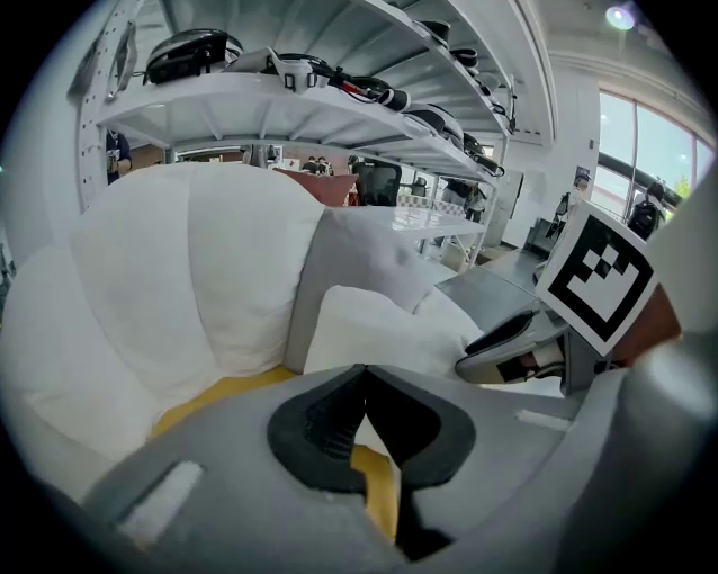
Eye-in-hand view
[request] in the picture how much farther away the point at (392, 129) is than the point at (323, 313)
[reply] around 10.7 in
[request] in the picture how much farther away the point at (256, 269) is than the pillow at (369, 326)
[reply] around 1.4 in
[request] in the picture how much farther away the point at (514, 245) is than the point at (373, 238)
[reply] around 91.8 in
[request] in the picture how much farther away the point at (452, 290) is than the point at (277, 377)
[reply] around 27.1 in
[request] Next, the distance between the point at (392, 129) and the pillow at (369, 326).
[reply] around 27.9 in
